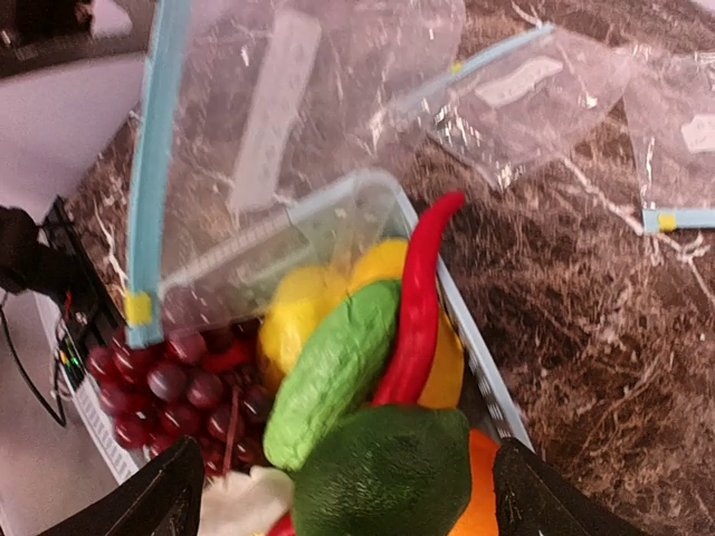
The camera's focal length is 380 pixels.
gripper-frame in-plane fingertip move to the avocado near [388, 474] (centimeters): right: 1.3, then down: 2.3
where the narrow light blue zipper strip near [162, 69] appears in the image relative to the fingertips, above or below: above
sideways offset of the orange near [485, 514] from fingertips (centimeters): right: 6.5
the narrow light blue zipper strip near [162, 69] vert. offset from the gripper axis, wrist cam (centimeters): up: 10.1
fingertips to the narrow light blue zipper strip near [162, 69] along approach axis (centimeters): 5.5
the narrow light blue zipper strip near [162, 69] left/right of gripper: left
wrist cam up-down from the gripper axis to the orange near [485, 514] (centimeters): down: 8.1
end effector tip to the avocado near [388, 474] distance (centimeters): 2.9
